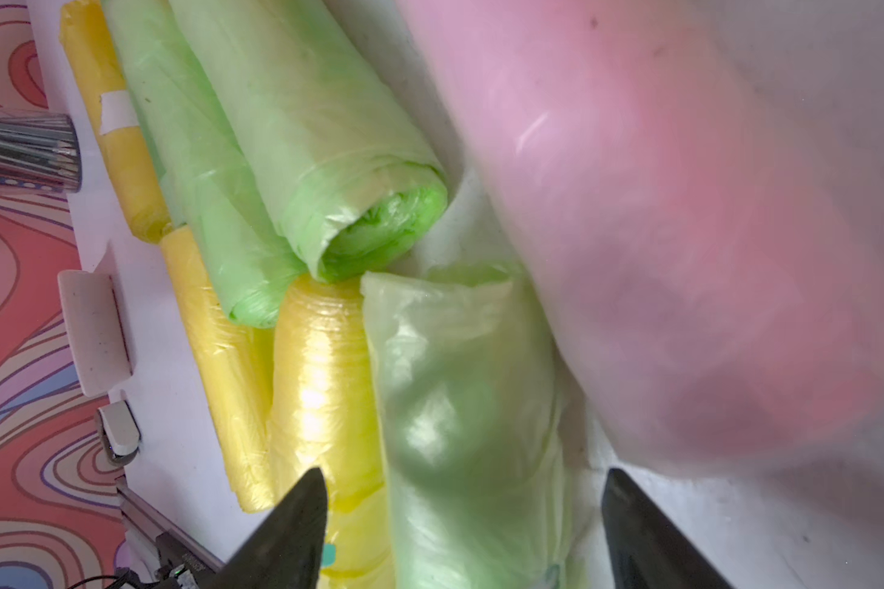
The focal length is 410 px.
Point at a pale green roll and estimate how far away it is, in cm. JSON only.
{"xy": [456, 330], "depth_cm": 9.2}
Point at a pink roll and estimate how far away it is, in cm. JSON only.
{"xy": [732, 267], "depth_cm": 6.3}
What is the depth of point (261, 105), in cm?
12.8
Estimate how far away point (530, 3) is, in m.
0.07
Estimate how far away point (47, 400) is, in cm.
53.6
